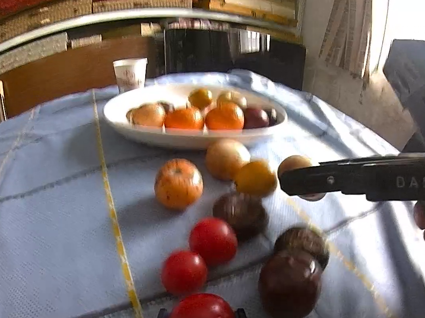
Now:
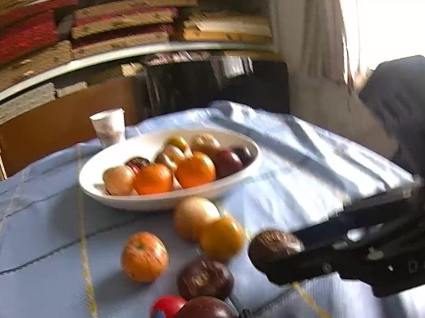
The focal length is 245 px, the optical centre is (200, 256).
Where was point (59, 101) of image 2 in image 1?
[71, 52]
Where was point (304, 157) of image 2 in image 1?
[323, 132]
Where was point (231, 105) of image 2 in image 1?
[251, 74]
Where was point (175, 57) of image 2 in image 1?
[195, 24]
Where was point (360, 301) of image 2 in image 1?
[378, 256]
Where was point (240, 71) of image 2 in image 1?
[256, 48]
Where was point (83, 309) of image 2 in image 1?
[105, 232]
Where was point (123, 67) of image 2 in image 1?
[142, 26]
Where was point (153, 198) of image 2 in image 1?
[185, 135]
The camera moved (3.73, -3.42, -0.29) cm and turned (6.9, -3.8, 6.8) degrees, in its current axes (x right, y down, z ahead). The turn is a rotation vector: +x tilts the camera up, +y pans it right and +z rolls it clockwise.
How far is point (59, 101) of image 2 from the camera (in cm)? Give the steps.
In image 1: (71, 52)
Lens distortion: too large to triangulate
Depth by eye ≈ 92.0 cm
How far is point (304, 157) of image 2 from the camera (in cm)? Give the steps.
In image 1: (323, 132)
Lens distortion: too large to triangulate
Depth by eye ≈ 35.2 cm
